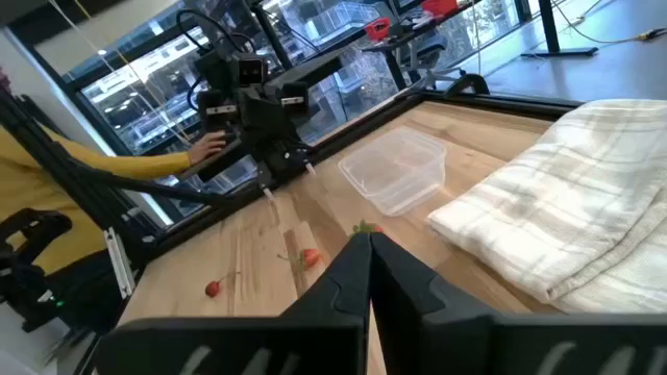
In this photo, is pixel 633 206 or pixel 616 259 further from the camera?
pixel 633 206

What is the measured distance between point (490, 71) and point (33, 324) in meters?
3.94

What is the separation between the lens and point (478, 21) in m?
3.70

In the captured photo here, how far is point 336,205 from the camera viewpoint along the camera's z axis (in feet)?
1.81

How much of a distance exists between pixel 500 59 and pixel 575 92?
145.5 cm

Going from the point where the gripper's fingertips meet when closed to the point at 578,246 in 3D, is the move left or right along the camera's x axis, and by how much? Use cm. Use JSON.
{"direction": "right", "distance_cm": 16.8}

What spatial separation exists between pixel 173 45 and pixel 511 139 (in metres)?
3.20

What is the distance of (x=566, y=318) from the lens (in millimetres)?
35

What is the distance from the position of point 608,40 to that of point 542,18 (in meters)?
0.62

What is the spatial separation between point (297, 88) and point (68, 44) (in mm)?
3060

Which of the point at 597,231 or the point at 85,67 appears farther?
the point at 85,67

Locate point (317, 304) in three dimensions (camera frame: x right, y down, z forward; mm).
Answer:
(-4, 21, 61)

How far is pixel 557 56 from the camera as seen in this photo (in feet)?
10.06

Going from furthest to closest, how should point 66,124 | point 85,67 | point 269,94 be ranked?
1. point 85,67
2. point 66,124
3. point 269,94

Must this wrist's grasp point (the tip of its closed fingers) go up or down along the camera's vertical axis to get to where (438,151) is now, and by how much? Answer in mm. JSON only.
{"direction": "up", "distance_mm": 68}

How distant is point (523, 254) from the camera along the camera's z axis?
0.842ft

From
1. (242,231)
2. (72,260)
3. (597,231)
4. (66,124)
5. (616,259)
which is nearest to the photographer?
(616,259)

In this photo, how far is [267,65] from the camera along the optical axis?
58.1 cm

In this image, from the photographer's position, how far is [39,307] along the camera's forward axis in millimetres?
716

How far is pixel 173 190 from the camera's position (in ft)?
2.29

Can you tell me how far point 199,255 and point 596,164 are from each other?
2.044 feet

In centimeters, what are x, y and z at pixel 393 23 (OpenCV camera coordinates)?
(37.7, -120.9, 245.8)

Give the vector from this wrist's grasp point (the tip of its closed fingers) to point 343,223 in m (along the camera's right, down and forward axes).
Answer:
(-0.008, 0.032, 0.386)

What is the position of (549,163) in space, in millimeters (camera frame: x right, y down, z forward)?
(208, -26, 336)

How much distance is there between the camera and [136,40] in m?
2.79

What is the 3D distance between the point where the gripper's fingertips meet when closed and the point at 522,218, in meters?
0.24

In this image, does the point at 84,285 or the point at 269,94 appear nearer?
the point at 269,94
